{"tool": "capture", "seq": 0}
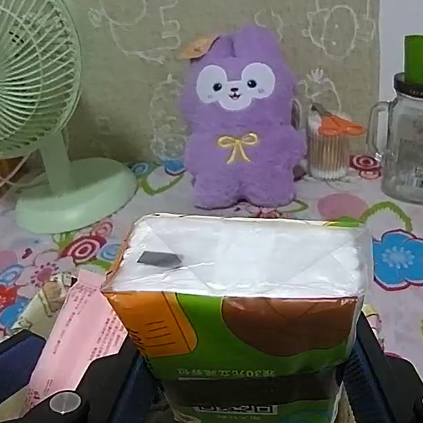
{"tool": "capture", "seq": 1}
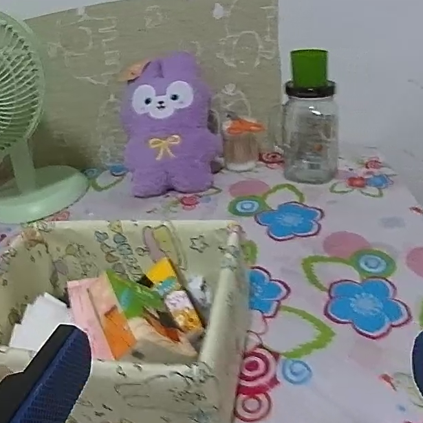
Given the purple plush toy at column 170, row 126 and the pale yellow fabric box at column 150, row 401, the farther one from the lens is the purple plush toy.
